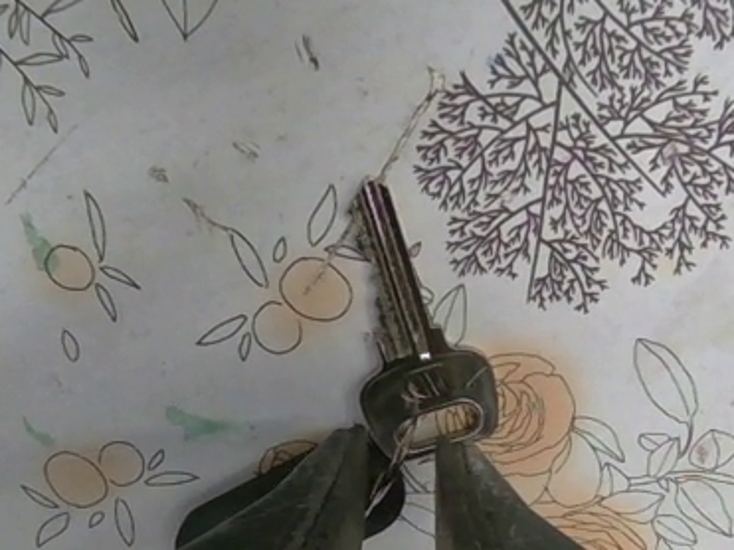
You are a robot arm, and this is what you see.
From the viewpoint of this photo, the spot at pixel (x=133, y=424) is sixteen centimetres away.
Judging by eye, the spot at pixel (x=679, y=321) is fifteen centimetres from the camera.
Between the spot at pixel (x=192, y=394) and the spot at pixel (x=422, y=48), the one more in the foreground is the spot at pixel (x=422, y=48).
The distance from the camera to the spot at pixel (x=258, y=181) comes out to fourteen centimetres.
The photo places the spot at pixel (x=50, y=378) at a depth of fifteen centimetres.
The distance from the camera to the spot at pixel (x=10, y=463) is sixteen centimetres.
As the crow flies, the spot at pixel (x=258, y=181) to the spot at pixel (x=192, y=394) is four centimetres.
